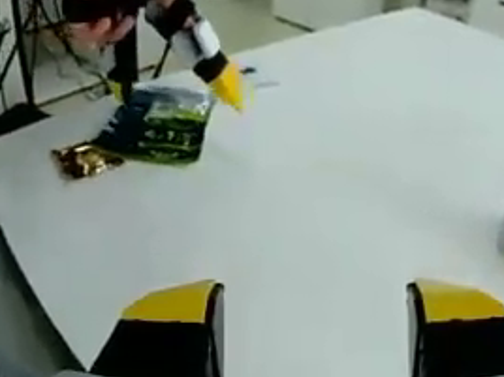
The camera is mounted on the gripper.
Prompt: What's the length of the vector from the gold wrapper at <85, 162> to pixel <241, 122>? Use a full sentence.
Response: Measured point to point, the gold wrapper at <85, 162> and pixel <241, 122> are 18.1cm apart.

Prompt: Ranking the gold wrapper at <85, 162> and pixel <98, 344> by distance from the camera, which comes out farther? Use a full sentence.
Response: Of the gold wrapper at <85, 162> and pixel <98, 344>, the one sitting further away is the gold wrapper at <85, 162>.

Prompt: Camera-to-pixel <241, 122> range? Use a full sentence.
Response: The depth of pixel <241, 122> is 44.9cm.

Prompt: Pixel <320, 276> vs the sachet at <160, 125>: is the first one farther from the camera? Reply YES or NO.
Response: NO

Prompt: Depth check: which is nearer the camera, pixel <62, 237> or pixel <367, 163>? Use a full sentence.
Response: Out of pixel <62, 237> and pixel <367, 163>, closest to the camera is pixel <62, 237>.

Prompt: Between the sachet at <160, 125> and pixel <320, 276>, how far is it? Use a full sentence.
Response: Measured in 3D, the distance from pixel <320, 276> to the sachet at <160, 125> is 24.3cm.

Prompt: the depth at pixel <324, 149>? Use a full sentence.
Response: The image puts pixel <324, 149> at a depth of 42.4cm.

